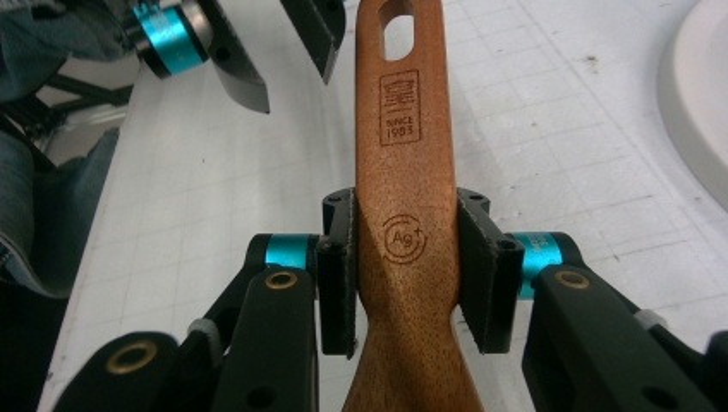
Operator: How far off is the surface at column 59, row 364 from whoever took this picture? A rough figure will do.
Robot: 0.15 meters
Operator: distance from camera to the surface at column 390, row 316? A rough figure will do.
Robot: 0.08 meters
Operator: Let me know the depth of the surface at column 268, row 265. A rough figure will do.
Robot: 0.08 meters
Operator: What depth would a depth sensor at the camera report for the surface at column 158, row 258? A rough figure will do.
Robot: 0.17 meters
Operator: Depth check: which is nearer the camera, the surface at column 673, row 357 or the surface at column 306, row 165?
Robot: the surface at column 673, row 357
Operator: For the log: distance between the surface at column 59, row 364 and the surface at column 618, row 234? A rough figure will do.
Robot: 0.22 meters
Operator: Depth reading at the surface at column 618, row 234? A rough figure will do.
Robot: 0.13 meters
